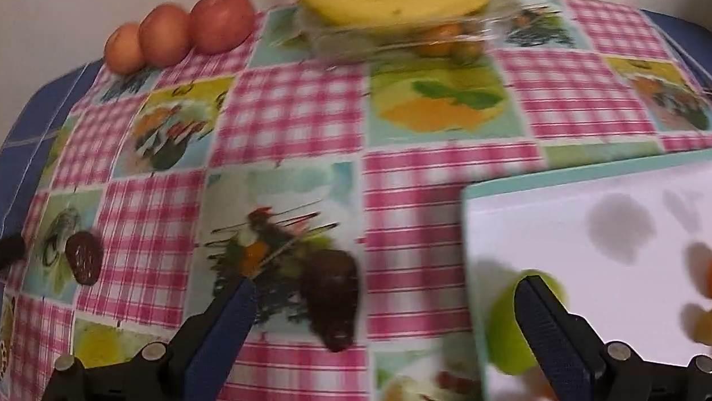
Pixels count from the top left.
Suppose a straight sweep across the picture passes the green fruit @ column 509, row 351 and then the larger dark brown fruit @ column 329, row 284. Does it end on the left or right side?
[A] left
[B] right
[A]

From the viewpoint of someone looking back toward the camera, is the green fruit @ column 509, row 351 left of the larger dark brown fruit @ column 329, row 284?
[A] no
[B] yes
[B]

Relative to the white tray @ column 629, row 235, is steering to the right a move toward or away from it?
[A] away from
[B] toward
[B]

